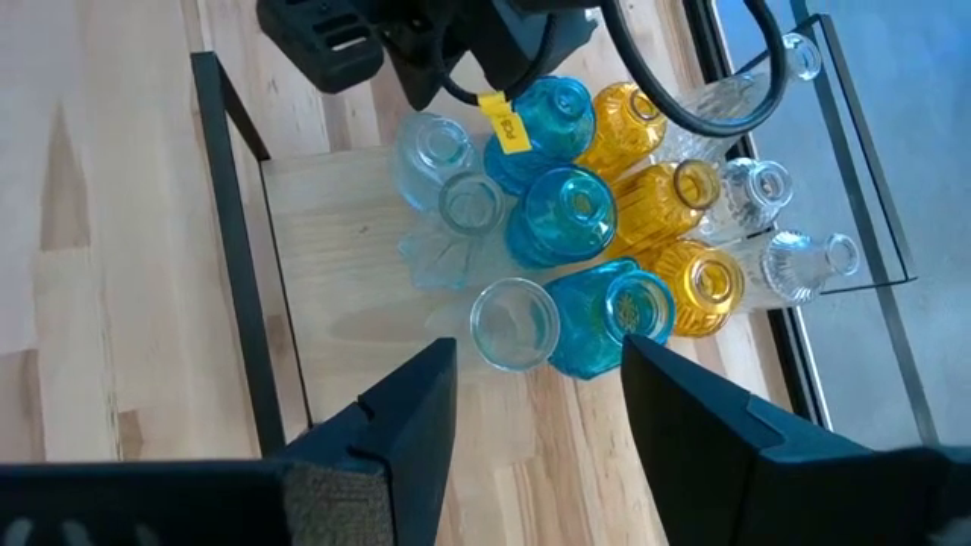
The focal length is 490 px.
the amber-yellow vase near (700, 272) side-to-side offset - 12.8 cm right.
the teal-blue vase near (615, 302) horizontal side vs hand - Right.
